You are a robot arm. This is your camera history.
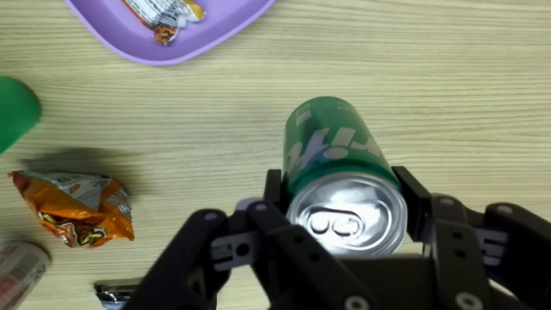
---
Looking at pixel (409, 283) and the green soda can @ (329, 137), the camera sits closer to pixel (409, 283).
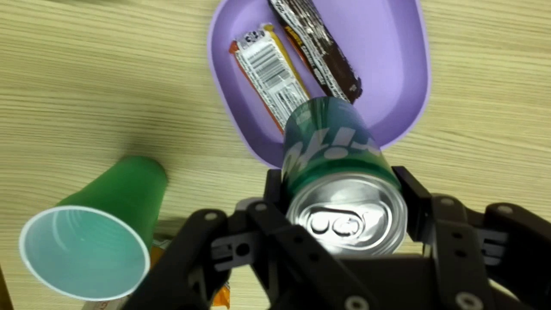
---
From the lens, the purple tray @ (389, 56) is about 12 inches away.
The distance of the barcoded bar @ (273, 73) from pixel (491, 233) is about 8 inches.
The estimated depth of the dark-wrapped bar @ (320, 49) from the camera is 10 inches.
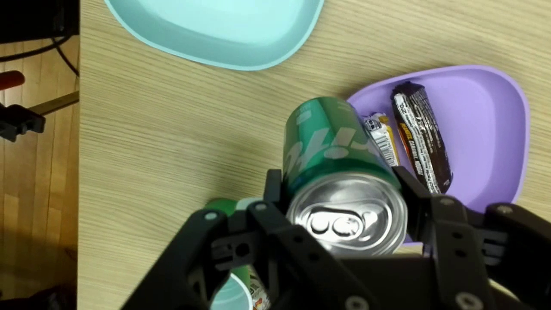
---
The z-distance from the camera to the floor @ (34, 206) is 51 inches.
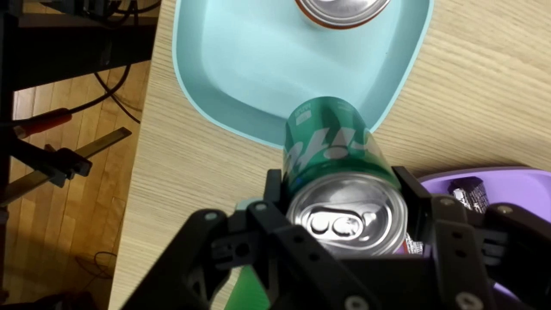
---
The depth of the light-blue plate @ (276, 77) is 11 inches.
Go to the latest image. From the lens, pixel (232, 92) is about 11 inches away.
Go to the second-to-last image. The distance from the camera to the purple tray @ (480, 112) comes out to 12 inches.
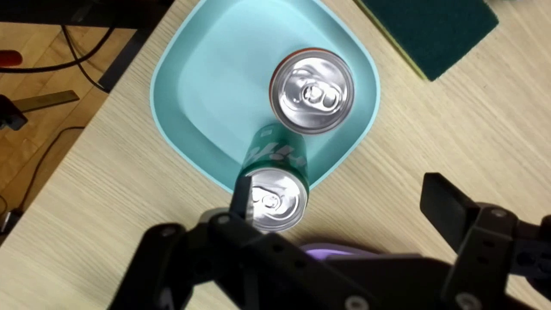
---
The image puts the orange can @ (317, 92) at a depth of 8 inches.
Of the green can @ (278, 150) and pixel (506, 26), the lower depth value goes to the green can @ (278, 150).
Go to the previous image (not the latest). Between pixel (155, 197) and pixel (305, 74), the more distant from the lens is pixel (155, 197).
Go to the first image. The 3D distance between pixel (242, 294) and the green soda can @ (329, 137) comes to 14 inches.
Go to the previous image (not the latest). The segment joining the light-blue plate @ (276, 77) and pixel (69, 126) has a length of 46 inches.
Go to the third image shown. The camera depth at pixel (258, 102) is 12 inches.
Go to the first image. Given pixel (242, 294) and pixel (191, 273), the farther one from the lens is pixel (242, 294).
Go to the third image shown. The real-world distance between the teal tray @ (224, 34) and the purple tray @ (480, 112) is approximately 10 inches.
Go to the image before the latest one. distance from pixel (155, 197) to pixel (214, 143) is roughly 4 inches
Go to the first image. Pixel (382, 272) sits 3 inches from the camera.
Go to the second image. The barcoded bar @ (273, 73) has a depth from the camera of 11 inches.
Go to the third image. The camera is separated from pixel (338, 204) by 5 inches.
